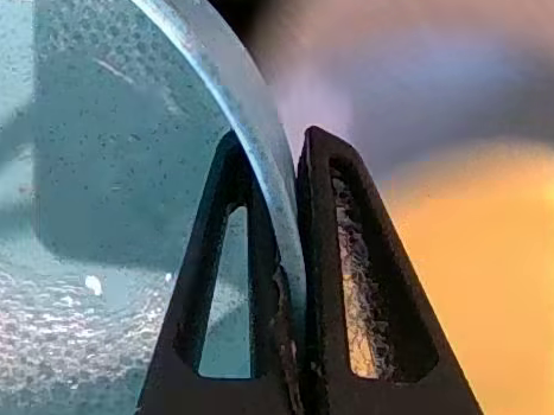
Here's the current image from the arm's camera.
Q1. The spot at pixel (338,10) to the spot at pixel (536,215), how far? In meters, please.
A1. Around 0.096 m

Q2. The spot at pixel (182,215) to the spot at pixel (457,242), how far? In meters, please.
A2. Around 0.124 m

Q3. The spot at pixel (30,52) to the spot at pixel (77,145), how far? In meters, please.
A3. Around 0.023 m

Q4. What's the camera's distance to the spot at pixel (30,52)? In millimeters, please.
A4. Around 164 mm

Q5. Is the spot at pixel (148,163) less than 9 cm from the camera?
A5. No

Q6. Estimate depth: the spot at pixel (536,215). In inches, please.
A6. Around 10.5 in

